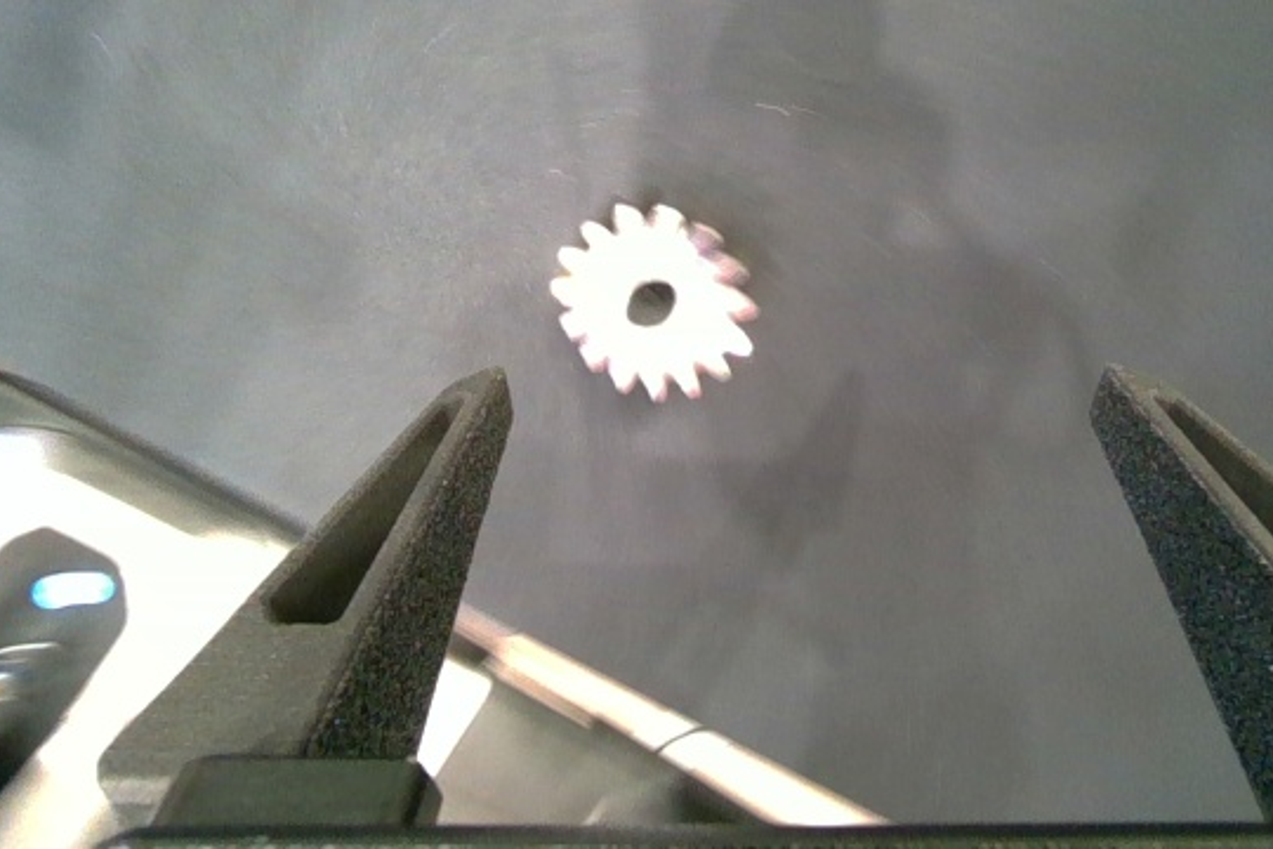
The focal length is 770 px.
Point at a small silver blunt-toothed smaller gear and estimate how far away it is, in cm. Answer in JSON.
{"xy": [661, 255], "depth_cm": 19.0}
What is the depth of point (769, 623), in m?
0.29
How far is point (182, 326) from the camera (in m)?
0.24
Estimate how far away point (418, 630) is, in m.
0.09
